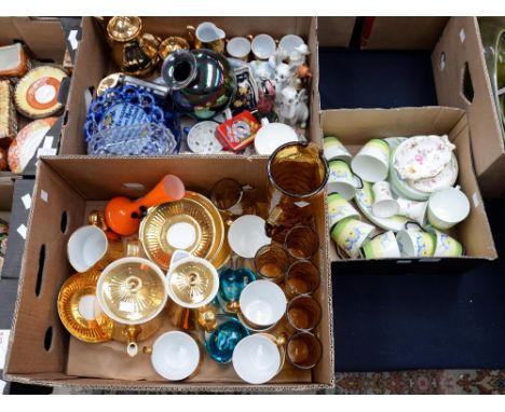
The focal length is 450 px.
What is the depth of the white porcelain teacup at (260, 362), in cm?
86.0
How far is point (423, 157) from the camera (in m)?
1.103
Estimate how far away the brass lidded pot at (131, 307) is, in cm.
85.8
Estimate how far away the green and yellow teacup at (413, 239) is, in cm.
102.3
